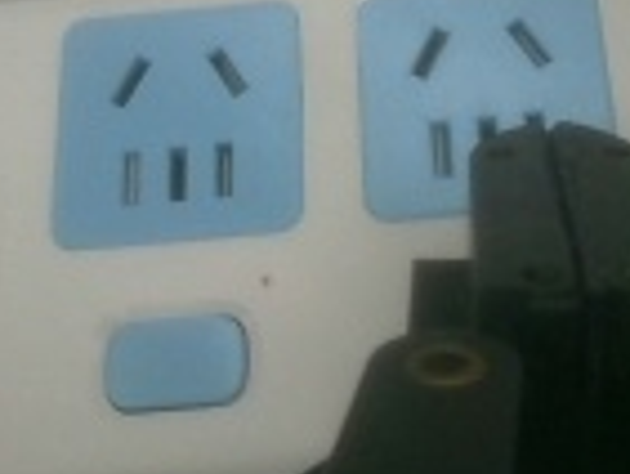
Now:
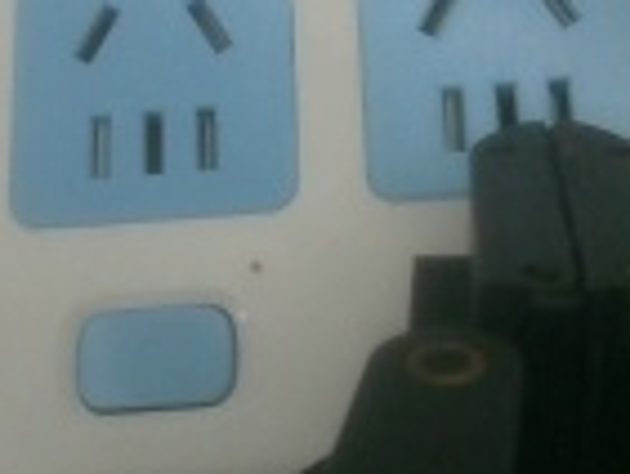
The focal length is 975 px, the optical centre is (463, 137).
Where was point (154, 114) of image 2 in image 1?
[178, 149]
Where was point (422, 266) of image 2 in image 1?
[421, 272]
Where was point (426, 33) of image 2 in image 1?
[418, 76]
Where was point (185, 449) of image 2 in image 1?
[200, 444]
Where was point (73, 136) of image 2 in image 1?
[108, 169]
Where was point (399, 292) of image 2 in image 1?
[398, 301]
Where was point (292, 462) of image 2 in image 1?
[297, 461]
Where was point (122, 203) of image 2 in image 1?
[149, 227]
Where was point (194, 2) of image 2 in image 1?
[215, 53]
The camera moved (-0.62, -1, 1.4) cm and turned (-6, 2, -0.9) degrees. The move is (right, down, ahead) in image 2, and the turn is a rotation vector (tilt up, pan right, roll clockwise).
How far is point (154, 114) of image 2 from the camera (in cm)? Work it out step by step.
Same point in image 1: (178, 149)
Lens distortion: small
Without the rotation = (178, 149) rotated by (6, -2, 0.9) degrees = (140, 41)
Parallax in y = 41 − 114 = -73 px
Pixels from centre = 41 − 137 = -96 px
Depth = (focal length × move down − pixels from centre × move ahead) ÷ parallax = (975 × (-1) − (-96) × 1.4) ÷ (-73) = (-975 − (-134.4)) ÷ (-73) = -840.6 ÷ (-73) = 11.5 cm
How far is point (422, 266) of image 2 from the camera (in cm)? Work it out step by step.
Same point in image 1: (421, 272)
Lens distortion: small
Without the rotation = (421, 272) rotated by (6, -2, 0.9) degrees = (386, 168)
Parallax in y = 168 − 266 = -98 px
Pixels from centre = 168 − 137 = 31 px
Depth = (focal length × move down − pixels from centre × move ahead) ÷ parallax = (975 × (-1) − 31 × 1.4) ÷ (-98) = (-975 − 43.4) ÷ (-98) = -1018.4 ÷ (-98) = 10.4 cm
